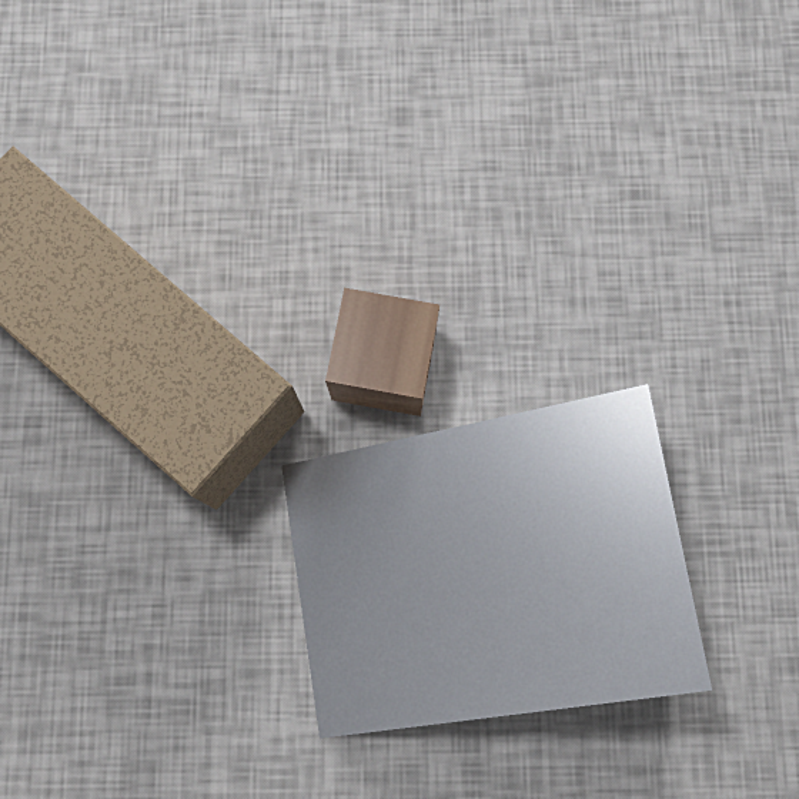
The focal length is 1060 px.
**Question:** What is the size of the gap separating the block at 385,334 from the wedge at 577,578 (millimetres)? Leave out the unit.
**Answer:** 9

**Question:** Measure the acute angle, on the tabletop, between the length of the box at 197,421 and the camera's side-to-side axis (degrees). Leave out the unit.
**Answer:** 41

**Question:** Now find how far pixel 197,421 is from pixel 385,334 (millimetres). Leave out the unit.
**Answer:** 62

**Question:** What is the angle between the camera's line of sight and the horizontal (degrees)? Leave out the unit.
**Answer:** 79

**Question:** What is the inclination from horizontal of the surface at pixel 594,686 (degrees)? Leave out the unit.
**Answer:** 22

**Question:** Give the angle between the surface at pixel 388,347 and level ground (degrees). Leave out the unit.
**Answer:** 0

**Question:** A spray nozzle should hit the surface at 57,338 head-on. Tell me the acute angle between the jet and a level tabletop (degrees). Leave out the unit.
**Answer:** 90

